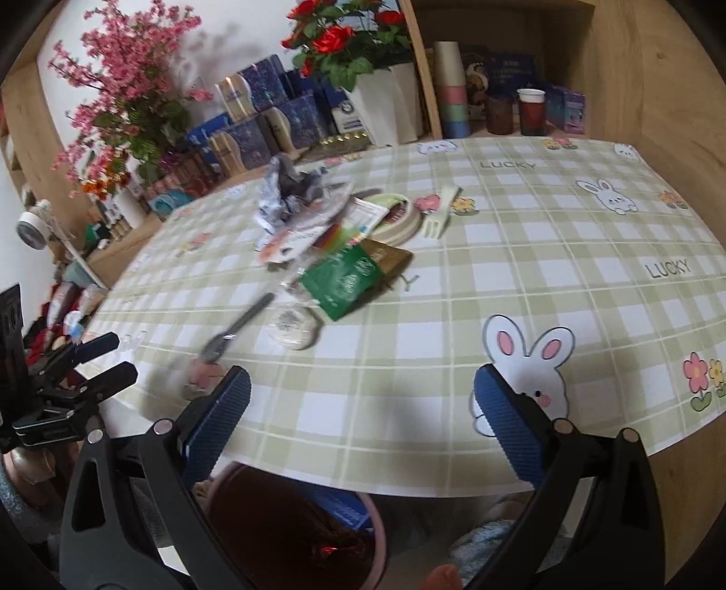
I'd like the distance from the camera to the round shallow dish at 399,218. A rough figure will do.
283 millimetres

What's the camera's distance to the pale fork at 438,218? A rough figure will do.
291 millimetres

How much is the distance from the round shallow dish at 399,218 to the checked tablecloth at 522,291? A rough figure will do.
143 millimetres

Please estimate how far pixel 344,385 lies from the pale fork at 438,218. A rough figure will do.
200 millimetres

Tell me if the checked tablecloth at 522,291 is farther away than pixel 269,289. Reply YES or NO.
NO

Taking pixel 344,385 as the closer one, how much farther is pixel 563,120? A rough figure will do.
269 millimetres

Determine the distance from pixel 563,120 to pixel 379,140. A rough figure will do.
484 millimetres

